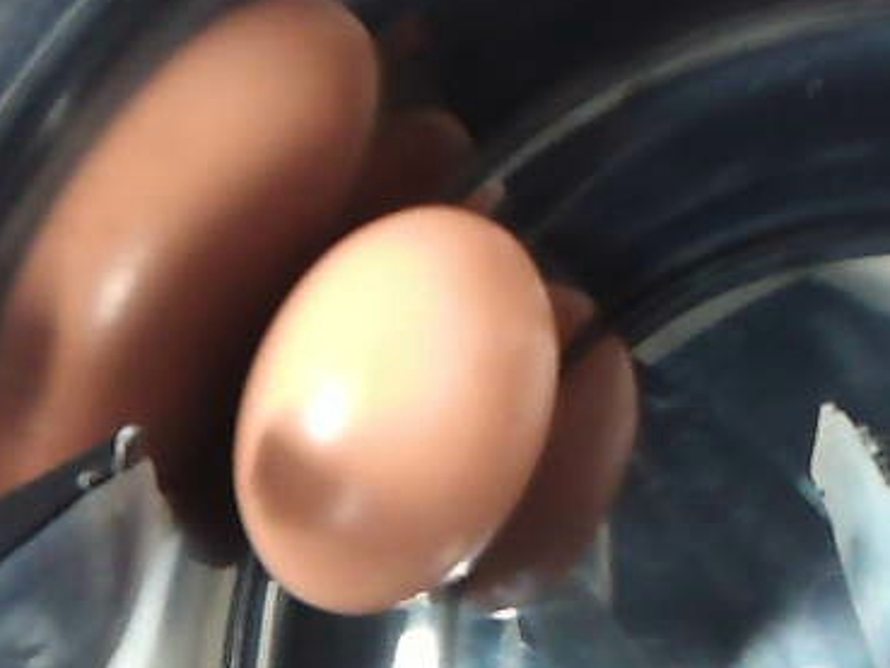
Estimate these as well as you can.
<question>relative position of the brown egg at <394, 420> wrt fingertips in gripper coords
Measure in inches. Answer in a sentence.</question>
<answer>I can touch the brown egg at <394, 420> with my fingertips by moving 0.5 inches left, 0.3 inches up and 0.4 inches forward.</answer>
